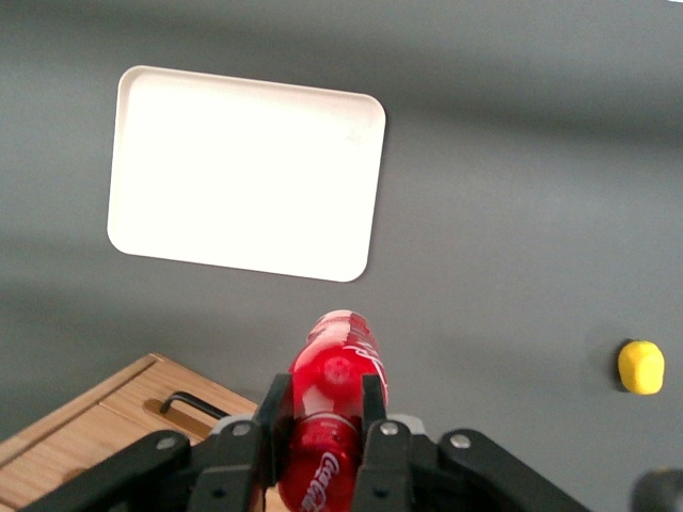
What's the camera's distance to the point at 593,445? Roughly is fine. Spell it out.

sixty-three centimetres

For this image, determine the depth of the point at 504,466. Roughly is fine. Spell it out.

nine centimetres

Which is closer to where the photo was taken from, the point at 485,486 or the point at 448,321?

the point at 485,486

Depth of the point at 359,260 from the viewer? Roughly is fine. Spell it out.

sixty centimetres

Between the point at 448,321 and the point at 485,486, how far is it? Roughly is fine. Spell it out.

fifty-four centimetres

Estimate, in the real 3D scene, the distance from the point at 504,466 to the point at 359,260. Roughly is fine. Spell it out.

fifty-one centimetres

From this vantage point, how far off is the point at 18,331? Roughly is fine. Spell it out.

sixty-one centimetres

